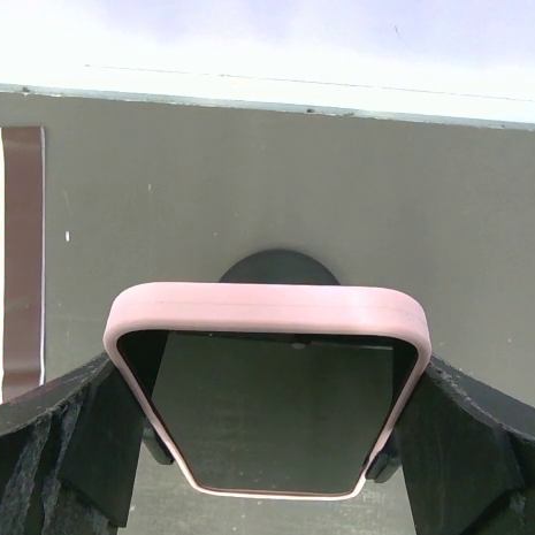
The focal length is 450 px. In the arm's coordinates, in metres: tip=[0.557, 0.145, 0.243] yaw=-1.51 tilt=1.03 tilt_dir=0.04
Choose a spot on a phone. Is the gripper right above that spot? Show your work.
Phone: pixel (268, 387)
Where the gripper would land: (274, 341)
Error right in the picture ≈ -0.002 m
Error up in the picture ≈ -0.013 m
Picture right, in the arm's axes = (cos(yaw), sin(yaw)) = (cos(-1.51), sin(-1.51)) = (0.061, -0.998)
Picture up, in the arm's axes = (-sin(yaw), cos(yaw)) = (0.998, 0.061)
Move = error right * picture right + error up * picture up = -0.002 * (0.061, -0.998) + (-0.013) * (0.998, 0.061) = (-0.013, 0.001) m
New position = tip + move = (0.557, 0.145) + (-0.013, 0.001) = (0.544, 0.146) m
Distance to move = sqrt((-0.013)^2 + 0.001^2) = 0.013 m
Lined up (within 0.02 m)? 0.013 < 0.02, so yes
